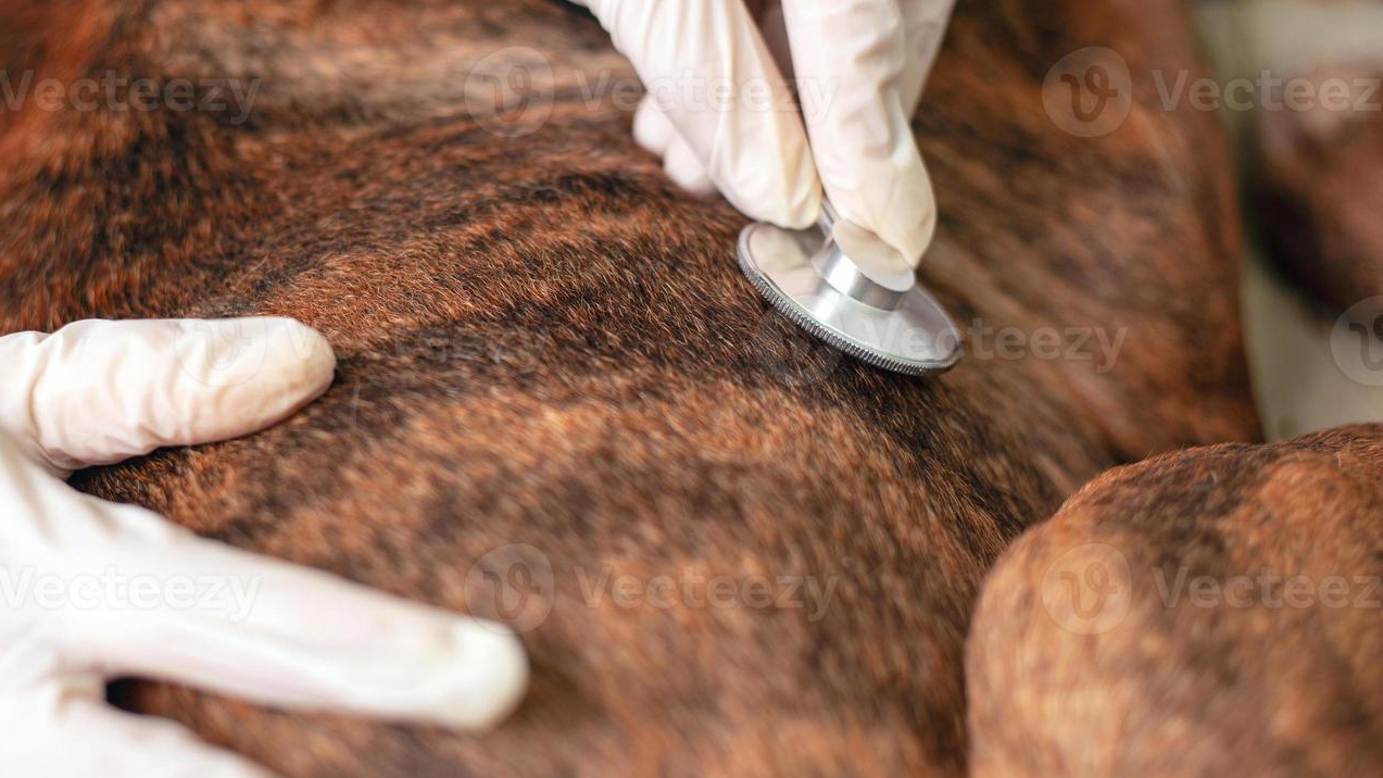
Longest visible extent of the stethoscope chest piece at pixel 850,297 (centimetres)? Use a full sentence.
The maximum extent of the stethoscope chest piece at pixel 850,297 is roughly 4.4 centimetres.
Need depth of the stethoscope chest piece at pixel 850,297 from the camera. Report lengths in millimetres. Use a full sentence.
In this image, the depth of the stethoscope chest piece at pixel 850,297 is roughly 278 millimetres.
